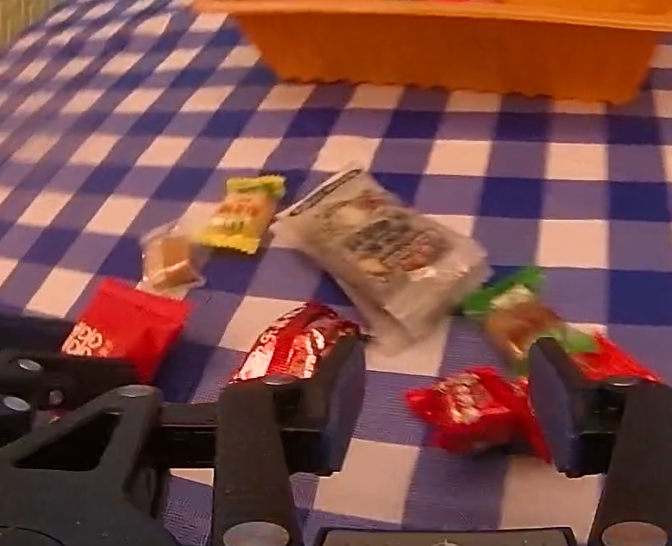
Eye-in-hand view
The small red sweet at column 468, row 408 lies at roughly 18 cm from the camera.
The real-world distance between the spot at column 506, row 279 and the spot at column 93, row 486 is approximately 18 cm.
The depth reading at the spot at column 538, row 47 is 29 cm.
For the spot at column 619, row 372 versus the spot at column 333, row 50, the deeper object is the spot at column 333, row 50.
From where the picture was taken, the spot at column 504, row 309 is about 21 cm away.
